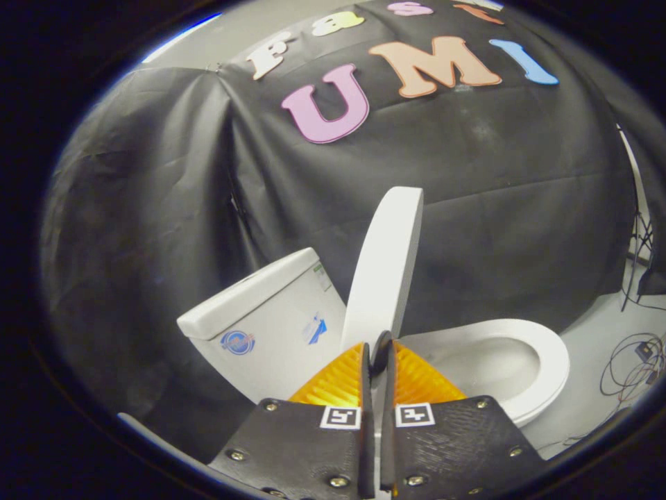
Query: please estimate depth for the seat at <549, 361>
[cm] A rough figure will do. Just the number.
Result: 21
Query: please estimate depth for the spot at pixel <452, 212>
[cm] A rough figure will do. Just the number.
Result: 61
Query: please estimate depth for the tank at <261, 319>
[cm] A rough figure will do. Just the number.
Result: 32
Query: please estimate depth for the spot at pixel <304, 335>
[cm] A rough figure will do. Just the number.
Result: 39
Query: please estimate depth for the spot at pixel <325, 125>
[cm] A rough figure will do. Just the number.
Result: 70
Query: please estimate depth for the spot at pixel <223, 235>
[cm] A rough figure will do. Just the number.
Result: 66
